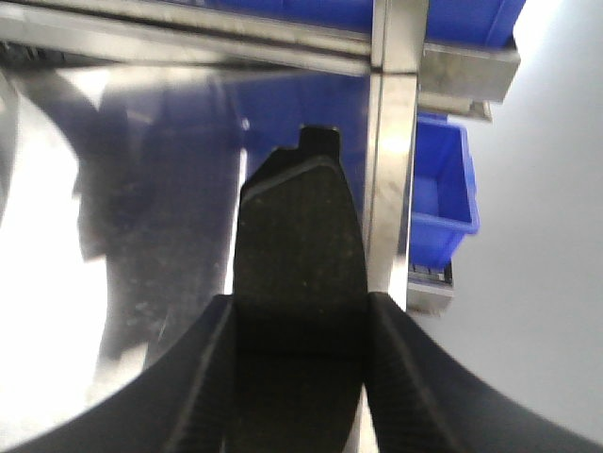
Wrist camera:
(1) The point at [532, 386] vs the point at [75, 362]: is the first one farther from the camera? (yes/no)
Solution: Yes.
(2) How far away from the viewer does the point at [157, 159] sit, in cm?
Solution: Around 51.3 centimetres.
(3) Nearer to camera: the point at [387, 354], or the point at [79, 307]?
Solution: The point at [387, 354].
